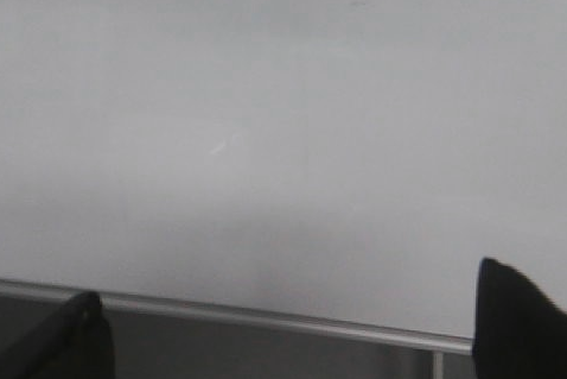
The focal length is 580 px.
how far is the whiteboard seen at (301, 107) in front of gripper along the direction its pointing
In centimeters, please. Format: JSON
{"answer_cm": 22.5}
